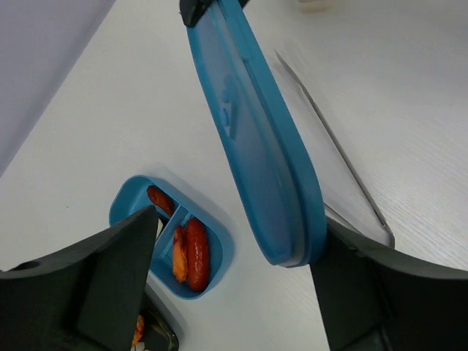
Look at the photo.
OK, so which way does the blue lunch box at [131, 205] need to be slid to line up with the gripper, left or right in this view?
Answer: right
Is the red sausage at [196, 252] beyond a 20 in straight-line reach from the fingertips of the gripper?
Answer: no
